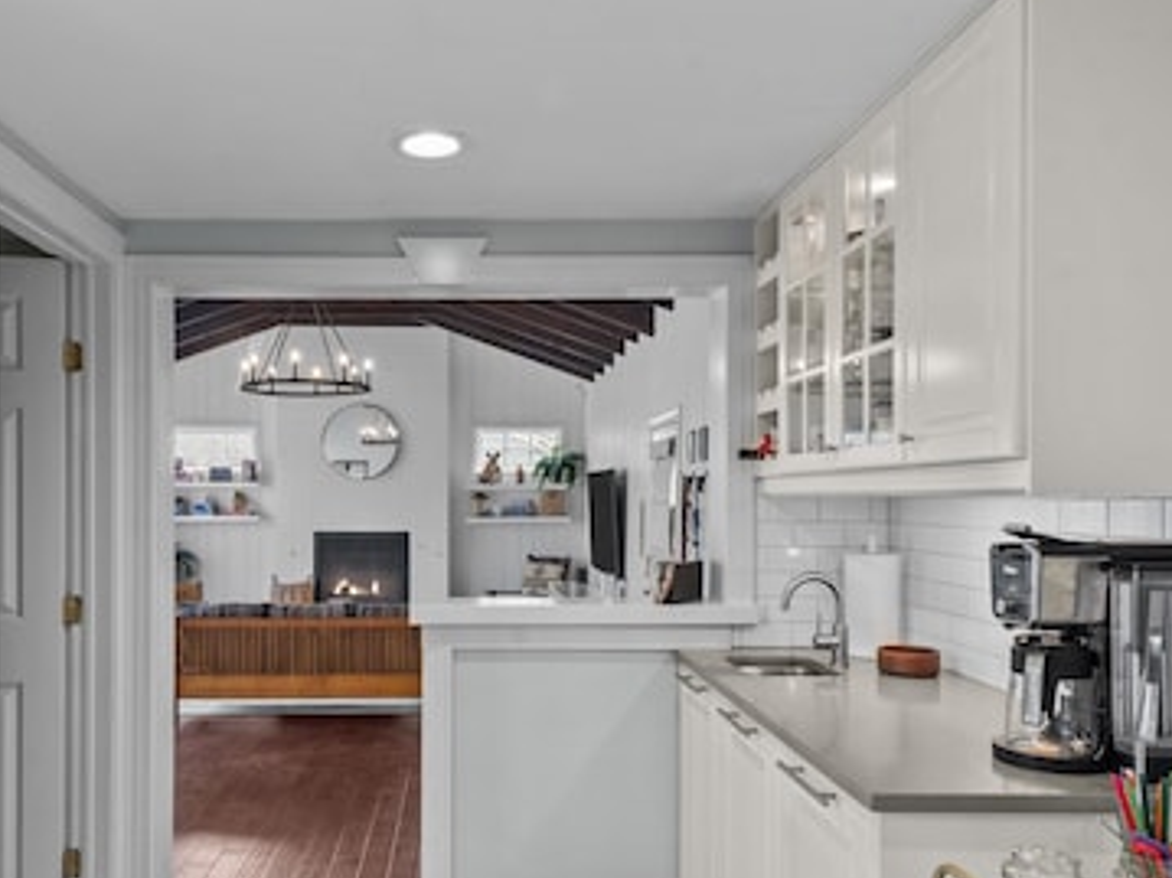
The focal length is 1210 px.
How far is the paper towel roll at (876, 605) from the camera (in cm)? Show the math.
Opposite edges: (871, 550), (871, 660)
Real size ≈ 31.8 cm
Size in the image = 660 - 550 = 110 px
Depth = focal length * real size / size in the image = 1210 * 31.8 / 110 = 349.8 cm
